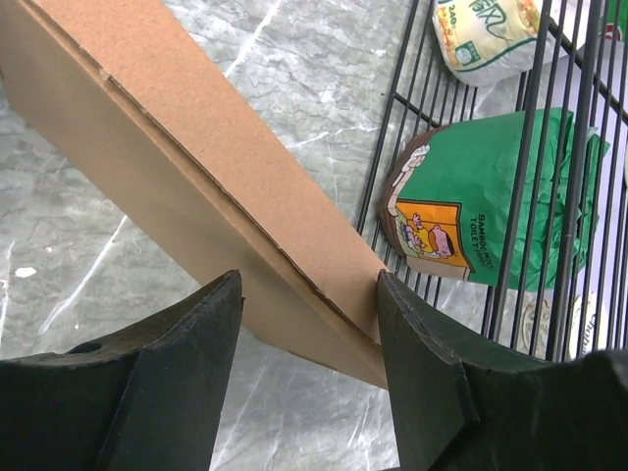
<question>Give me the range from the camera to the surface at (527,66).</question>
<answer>33.3 cm</answer>
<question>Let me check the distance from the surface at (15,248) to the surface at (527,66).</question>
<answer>39.5 cm</answer>
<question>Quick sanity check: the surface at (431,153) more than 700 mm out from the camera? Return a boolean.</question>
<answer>False</answer>
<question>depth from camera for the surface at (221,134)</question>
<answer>11.8 cm</answer>
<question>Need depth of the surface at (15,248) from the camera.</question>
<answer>19.6 cm</answer>
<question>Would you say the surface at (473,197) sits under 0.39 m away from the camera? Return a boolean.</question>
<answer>True</answer>
